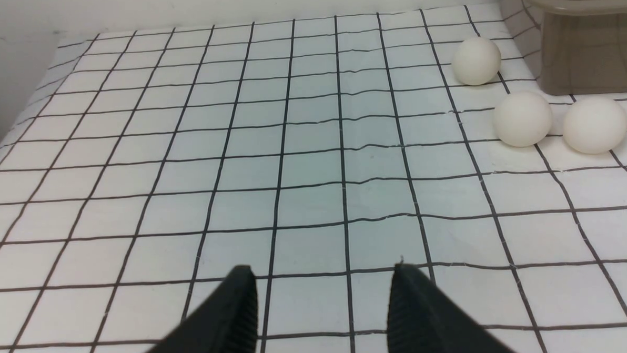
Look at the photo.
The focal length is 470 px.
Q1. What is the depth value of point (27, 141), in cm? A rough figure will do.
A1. About 41 centimetres.

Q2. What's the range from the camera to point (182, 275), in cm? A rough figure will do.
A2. About 29 centimetres.

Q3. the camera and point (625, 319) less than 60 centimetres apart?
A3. Yes.

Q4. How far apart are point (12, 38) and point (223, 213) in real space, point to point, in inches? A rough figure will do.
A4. About 16 inches.

